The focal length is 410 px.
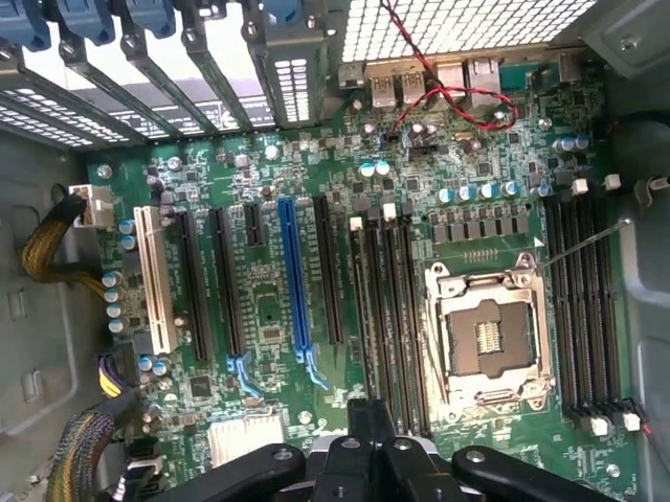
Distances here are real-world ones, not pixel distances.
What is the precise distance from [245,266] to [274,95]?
10.5cm

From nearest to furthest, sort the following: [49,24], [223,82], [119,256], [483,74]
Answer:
[49,24], [223,82], [483,74], [119,256]

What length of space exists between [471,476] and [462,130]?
21.5cm

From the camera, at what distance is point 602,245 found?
257mm

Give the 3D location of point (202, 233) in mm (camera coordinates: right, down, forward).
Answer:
(-80, -14, 251)

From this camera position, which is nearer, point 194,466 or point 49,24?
point 49,24

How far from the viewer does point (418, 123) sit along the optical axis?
24.2 centimetres

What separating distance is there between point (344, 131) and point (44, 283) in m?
0.184

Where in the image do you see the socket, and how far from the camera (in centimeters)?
(486,337), 26.0 centimeters

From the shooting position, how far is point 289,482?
0.089 m

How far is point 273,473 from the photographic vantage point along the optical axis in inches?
3.39

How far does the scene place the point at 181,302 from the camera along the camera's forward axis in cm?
25.2

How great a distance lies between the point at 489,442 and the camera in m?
0.264

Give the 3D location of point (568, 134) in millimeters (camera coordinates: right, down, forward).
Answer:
(149, -77, 259)

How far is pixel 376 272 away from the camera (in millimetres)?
252

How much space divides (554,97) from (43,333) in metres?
0.320

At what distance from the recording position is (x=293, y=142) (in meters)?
0.251
